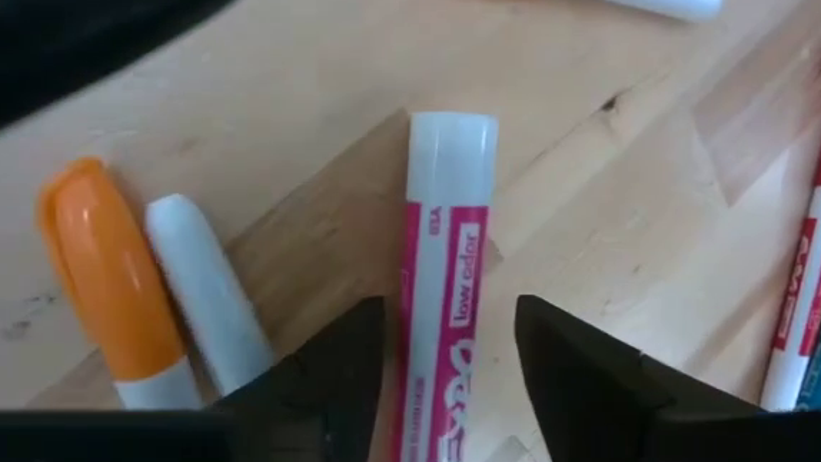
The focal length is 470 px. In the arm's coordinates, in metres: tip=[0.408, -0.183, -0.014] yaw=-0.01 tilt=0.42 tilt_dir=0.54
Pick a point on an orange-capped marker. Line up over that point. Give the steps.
Orange-capped marker: pixel (100, 263)
Where the gripper would land: (453, 319)
Error right in the picture ≈ -0.067 m
Error up in the picture ≈ 0.020 m
Picture right, in the arm's axes = (cos(yaw), sin(yaw)) = (cos(-0.01), sin(-0.01)) = (1.000, -0.010)
Picture up, in the arm's axes = (-sin(yaw), cos(yaw)) = (0.010, 1.000)
Move = error right · picture right + error up · picture up = -0.067 · (1.000, -0.010) + 0.020 · (0.010, 1.000) = (-0.067, 0.021) m
Goal = tip + move = (0.408, -0.183) + (-0.067, 0.021) = (0.341, -0.162) m
Length of the move = √((-0.067)² + 0.021²) = 0.070 m
Lined up already (within 0.02 m)? 0.070 ≥ 0.02, so no
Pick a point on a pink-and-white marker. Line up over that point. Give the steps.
Pink-and-white marker: pixel (442, 235)
Where the gripper would land: (453, 319)
Error right in the picture ≈ -0.012 m
Error up in the picture ≈ 0.023 m
Picture right, in the arm's axes = (cos(yaw), sin(yaw)) = (cos(-0.01), sin(-0.01)) = (1.000, -0.010)
Picture up, in the arm's axes = (-sin(yaw), cos(yaw)) = (0.010, 1.000)
Move = error right · picture right + error up · picture up = -0.012 · (1.000, -0.010) + 0.023 · (0.010, 1.000) = (-0.012, 0.023) m
Goal = tip + move = (0.408, -0.183) + (-0.012, 0.023) = (0.396, -0.160) m
Length of the move = √((-0.012)² + 0.023²) = 0.026 m
Lined up already (within 0.02 m)? 0.026 ≥ 0.02, so no
